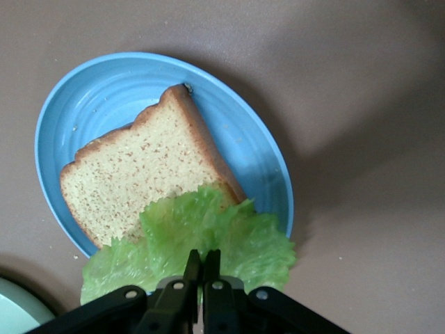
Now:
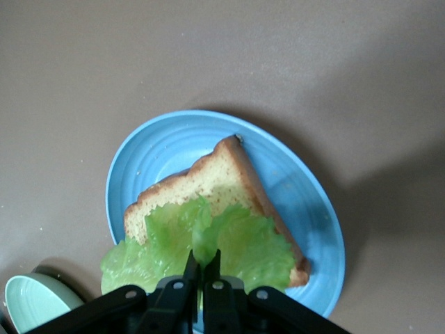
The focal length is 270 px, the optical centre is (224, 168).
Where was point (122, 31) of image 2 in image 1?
out of view
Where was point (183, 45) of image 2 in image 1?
out of view
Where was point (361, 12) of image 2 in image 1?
out of view
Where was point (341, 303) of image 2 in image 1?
hidden
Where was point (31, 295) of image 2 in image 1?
out of view
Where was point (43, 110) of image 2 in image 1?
out of view
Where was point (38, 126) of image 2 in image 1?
out of view
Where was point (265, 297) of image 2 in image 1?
on the gripper
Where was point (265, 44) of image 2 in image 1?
out of view
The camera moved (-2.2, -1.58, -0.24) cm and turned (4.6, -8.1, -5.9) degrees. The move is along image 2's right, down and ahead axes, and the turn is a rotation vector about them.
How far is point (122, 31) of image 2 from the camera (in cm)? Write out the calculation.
In image 1: out of view, so can't triangulate
Estimated depth ≈ 21.3 cm
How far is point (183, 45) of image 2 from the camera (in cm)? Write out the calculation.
In image 1: out of view, so can't triangulate
Estimated depth ≈ 19.5 cm
